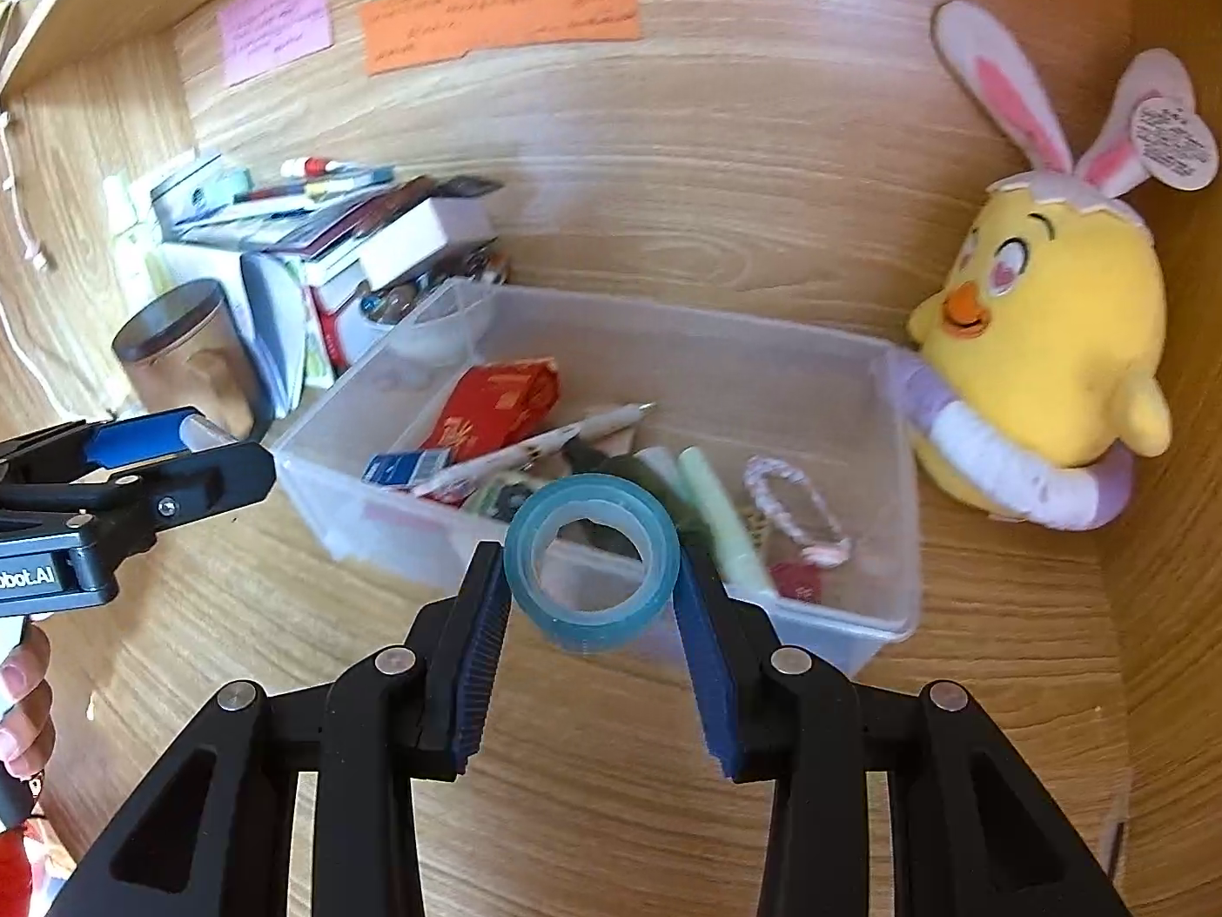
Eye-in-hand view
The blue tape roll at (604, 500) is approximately 3.7 cm in width.
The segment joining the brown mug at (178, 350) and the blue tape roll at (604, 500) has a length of 29.1 cm.
